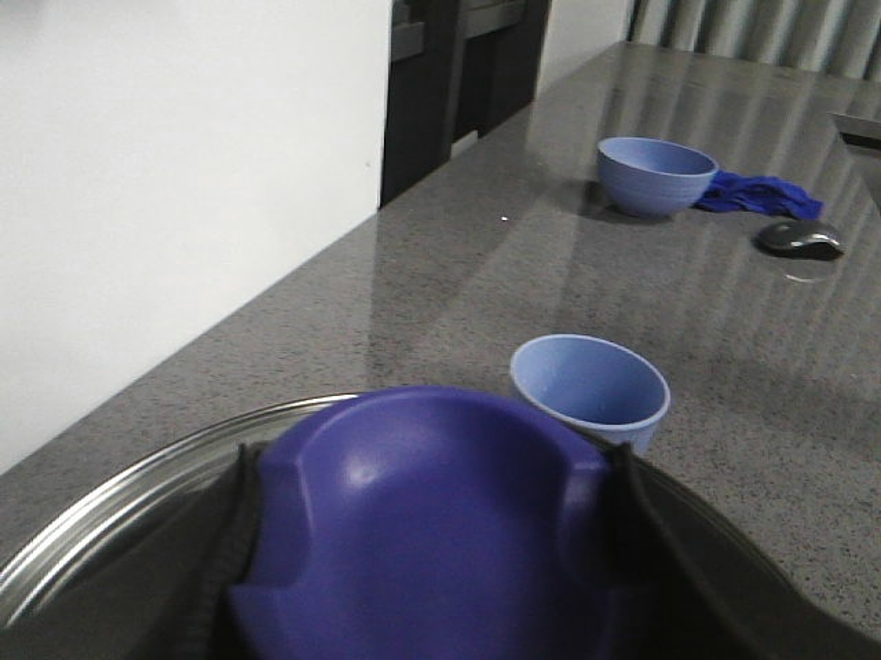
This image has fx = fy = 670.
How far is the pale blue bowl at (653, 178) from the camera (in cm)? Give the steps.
True size ~ 13.0 cm
Opposite edges: (599, 176), (712, 176)
Apparent size = 712 - 599 = 113 px
Depth = focal length * true size / apparent size = 670 * 13.0 / 113 = 77.1 cm
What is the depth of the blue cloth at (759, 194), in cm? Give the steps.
True size ~ 5.1 cm
Opposite edges: (757, 212), (761, 177)
Apparent size = sqrt((761 - 757)**2 + (212 - 177)**2) = 35 px
Depth = focal length * true size / apparent size = 670 * 5.1 / 35 = 97.6 cm
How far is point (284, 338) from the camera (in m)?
0.54
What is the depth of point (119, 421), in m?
0.43
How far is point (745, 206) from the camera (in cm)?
91.3
